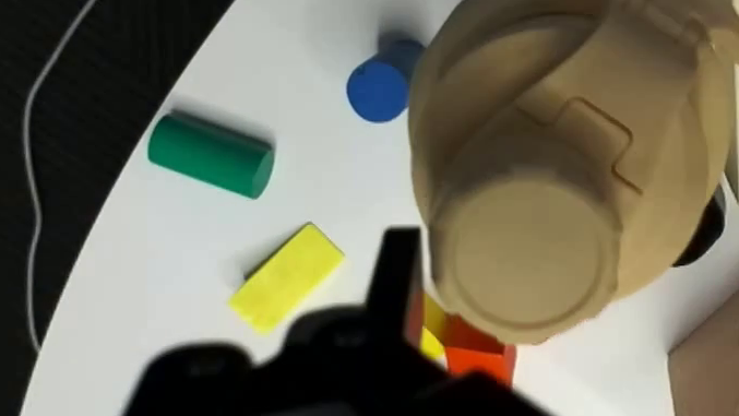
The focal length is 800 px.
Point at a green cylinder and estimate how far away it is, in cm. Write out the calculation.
Position in the image: (200, 150)
Endpoints: (153, 133), (270, 174)
Size in pixels = √((270 − 153)² + (174 − 133)²) = 124 px
Actual size ≈ 6.5 cm
Depth = focal length × actual size ÷ size in pixels = 800 × 6.5 ÷ 124 = 41.9 cm
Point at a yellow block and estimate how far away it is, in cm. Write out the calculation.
Position in the image: (307, 259)
Endpoints: (244, 319), (328, 239)
Size in pixels = √((328 − 244)² + (319 − 239)²) = 116 px
Actual size ≈ 6.6 cm
Depth = focal length × actual size ÷ size in pixels = 800 × 6.6 ÷ 116 = 45.5 cm
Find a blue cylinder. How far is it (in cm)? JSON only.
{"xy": [379, 82], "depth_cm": 36.2}
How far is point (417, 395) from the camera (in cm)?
9.5
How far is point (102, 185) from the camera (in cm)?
134.5
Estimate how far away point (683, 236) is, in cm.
19.7
